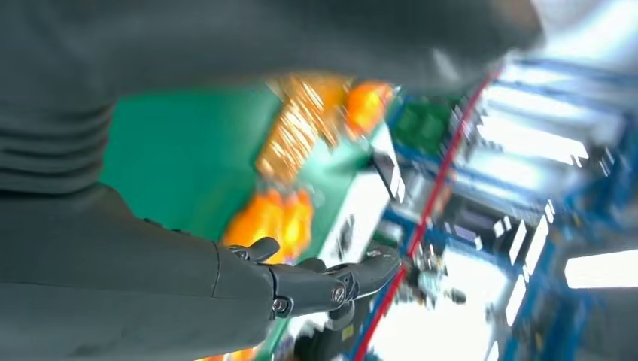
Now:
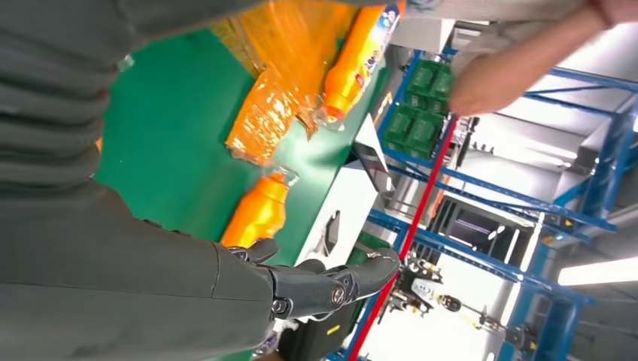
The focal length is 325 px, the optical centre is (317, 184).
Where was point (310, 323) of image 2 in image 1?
[326, 326]
